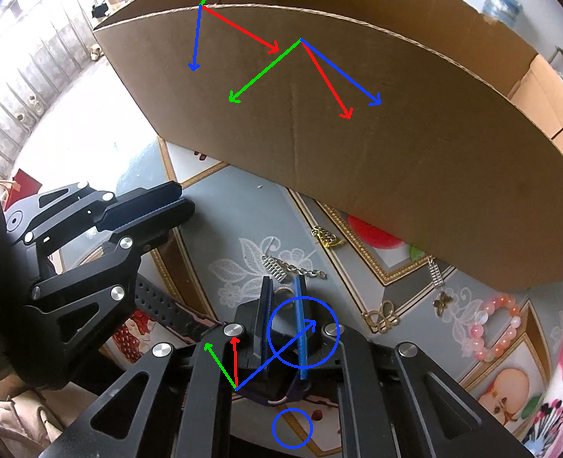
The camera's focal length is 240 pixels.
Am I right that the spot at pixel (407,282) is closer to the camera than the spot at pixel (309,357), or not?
no

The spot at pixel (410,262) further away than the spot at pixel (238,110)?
yes

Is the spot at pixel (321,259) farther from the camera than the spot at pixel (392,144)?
yes

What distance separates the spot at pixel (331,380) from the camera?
It's about 6.6 cm away.

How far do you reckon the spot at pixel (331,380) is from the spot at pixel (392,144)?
Best guess: 8.5 cm.

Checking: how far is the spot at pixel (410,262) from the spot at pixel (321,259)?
It comes to 5.8 cm.

